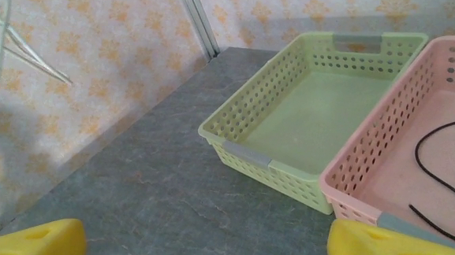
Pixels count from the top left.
<question>Is the green basket at column 266, row 160 left or right of the robot hand?</question>
<answer>Right.</answer>
<question>Determine if the end effector, advanced 0.5 metres along its pointing direction, would still be short of the green basket at column 266, row 160.</question>
<answer>Nope.</answer>
